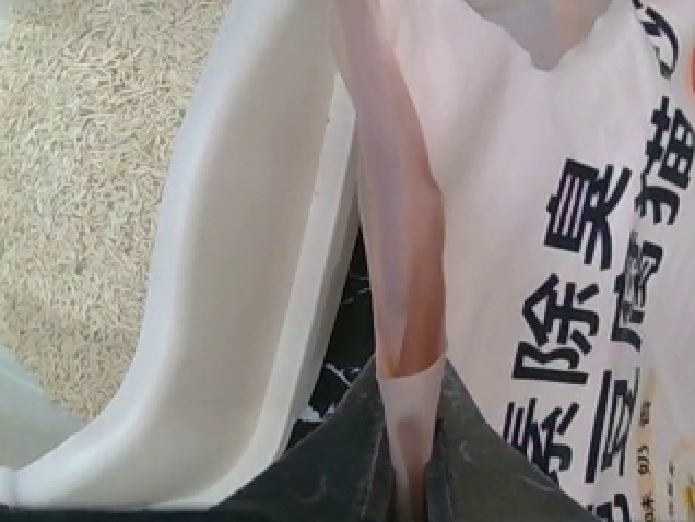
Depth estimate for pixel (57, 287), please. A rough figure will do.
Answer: Looking through the camera, pixel (57, 287) is about 470 mm away.
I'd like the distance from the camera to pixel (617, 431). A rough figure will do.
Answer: The camera depth at pixel (617, 431) is 191 mm.
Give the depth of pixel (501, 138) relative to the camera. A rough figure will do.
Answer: Pixel (501, 138) lies at roughly 155 mm from the camera.
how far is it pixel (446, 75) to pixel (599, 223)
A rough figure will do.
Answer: From pixel (446, 75) to pixel (599, 223) it is 57 mm.
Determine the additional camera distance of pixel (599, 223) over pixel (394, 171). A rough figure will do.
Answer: Subtracting the depth of pixel (394, 171) from that of pixel (599, 223) gives 66 mm.
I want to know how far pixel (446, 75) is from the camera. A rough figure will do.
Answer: From the lens, pixel (446, 75) is about 141 mm away.
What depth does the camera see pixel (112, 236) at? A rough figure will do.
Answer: Measured from the camera, pixel (112, 236) is 446 mm away.
